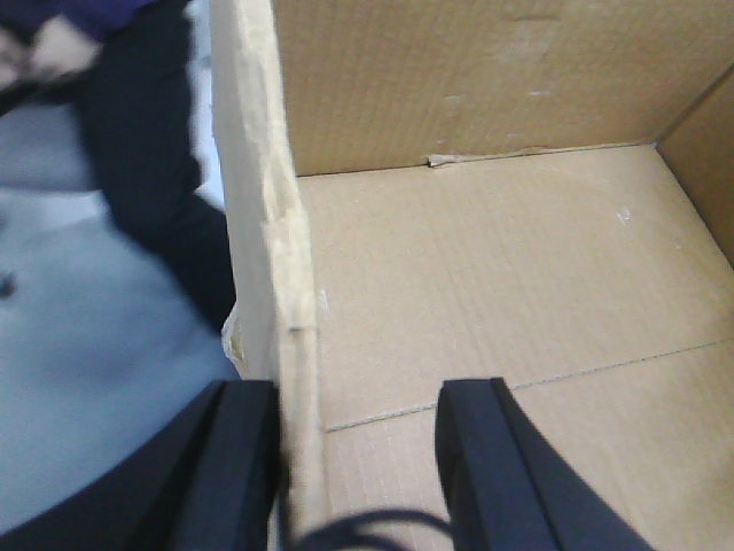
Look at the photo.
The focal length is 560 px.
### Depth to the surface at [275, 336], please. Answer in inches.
approximately 4.0 in

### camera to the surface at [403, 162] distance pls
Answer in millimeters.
approximately 357 mm

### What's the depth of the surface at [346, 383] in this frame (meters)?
approximately 0.293 m

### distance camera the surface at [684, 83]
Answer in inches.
approximately 14.1 in

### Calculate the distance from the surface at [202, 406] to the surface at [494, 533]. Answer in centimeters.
approximately 5.0 cm

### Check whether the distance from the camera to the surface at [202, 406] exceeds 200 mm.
no

